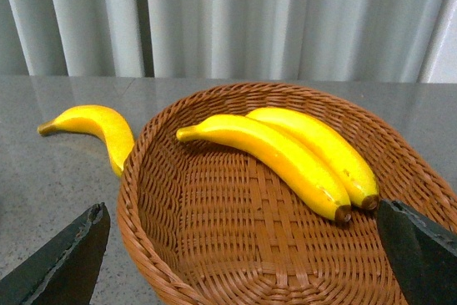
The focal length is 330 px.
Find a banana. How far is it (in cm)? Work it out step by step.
Position in the image: (288, 158)
Edges: (202, 121), (348, 198)
Size in the image = √((348 − 202)² + (198 − 121)²) = 165 px
Actual size ≈ 16.9 cm
Depth = focal length × actual size / size in the image = 330 × 16.9 / 165 = 33.8 cm
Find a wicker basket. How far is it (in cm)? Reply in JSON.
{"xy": [225, 243], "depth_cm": 27.6}
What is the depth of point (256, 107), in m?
0.430
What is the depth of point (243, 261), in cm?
26.1
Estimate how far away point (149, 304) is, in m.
0.242
